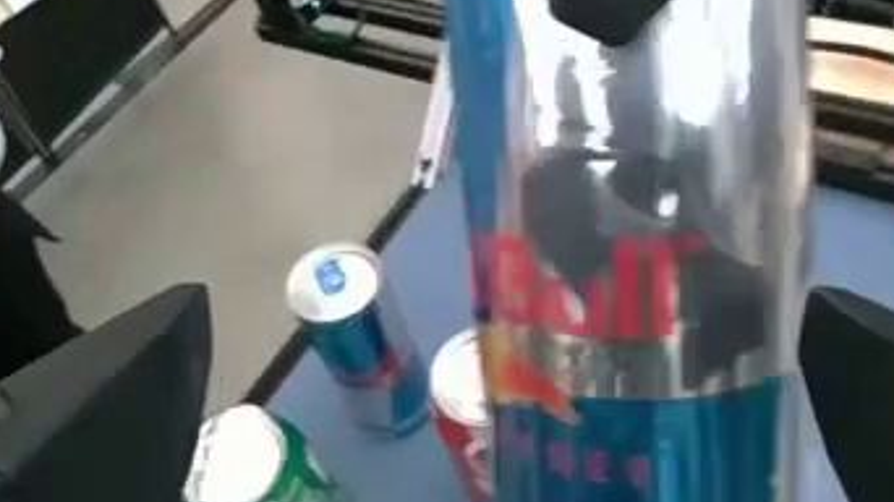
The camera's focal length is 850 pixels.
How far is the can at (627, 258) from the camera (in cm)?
12.7
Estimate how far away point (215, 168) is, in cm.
203.1
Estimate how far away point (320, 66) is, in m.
2.250
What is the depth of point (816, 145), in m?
0.601
